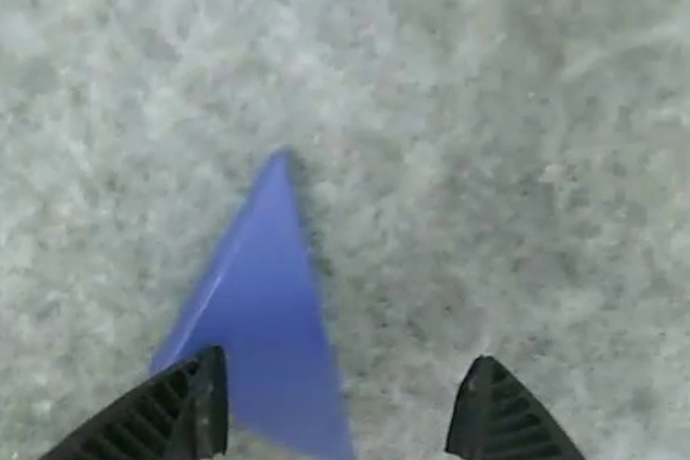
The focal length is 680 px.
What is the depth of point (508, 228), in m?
0.142
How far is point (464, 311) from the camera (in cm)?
14.7
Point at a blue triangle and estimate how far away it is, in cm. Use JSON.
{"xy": [254, 305], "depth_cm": 13.0}
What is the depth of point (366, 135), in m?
0.130
